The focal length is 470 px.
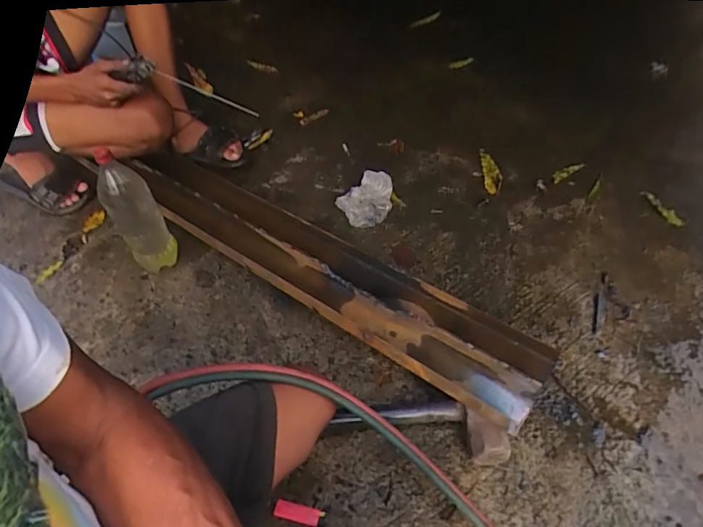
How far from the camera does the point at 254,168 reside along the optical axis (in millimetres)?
1150

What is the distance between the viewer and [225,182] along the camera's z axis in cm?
102.9

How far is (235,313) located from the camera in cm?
92.0

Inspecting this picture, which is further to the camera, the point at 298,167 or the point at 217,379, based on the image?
the point at 298,167

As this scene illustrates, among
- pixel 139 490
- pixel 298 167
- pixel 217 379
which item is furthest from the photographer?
pixel 298 167

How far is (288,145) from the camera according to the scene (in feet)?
4.11

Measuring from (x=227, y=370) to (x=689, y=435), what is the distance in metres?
0.69

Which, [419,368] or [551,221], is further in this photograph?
[551,221]

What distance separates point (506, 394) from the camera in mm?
709

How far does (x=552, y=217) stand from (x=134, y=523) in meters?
0.95

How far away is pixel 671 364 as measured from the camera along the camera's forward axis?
0.78 metres

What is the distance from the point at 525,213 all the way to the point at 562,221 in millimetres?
77

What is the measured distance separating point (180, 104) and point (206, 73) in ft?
1.15

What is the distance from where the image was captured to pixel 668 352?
2.598 feet

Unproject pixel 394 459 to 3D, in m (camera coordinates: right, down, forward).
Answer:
(0.066, 0.301, 0.716)

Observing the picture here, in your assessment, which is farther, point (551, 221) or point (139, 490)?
point (551, 221)

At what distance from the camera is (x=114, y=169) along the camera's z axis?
81.9cm

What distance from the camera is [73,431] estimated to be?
0.32m

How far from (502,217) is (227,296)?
0.61m

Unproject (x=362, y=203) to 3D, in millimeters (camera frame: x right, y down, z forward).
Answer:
(25, -134, 1046)

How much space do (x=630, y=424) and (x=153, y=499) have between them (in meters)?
0.70

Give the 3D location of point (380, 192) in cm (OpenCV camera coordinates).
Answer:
(6.5, -16.0, 106.0)

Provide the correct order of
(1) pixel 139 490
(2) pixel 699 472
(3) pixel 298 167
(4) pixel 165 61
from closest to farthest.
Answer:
(1) pixel 139 490
(2) pixel 699 472
(4) pixel 165 61
(3) pixel 298 167
